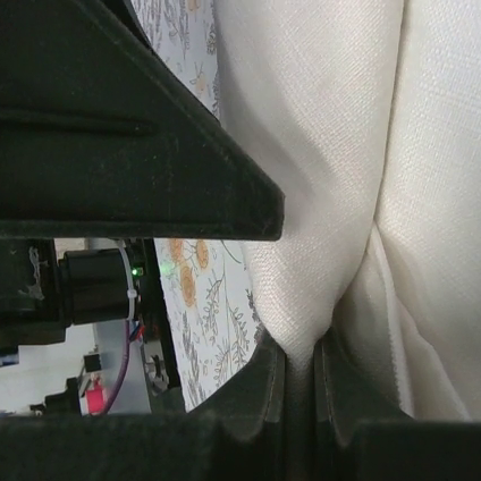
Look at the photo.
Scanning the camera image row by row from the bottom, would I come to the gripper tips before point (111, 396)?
no
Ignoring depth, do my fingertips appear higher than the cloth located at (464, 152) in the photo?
no
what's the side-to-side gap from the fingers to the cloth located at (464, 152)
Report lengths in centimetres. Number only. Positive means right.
3.8
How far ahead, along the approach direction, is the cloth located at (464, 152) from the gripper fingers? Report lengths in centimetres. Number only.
0.7
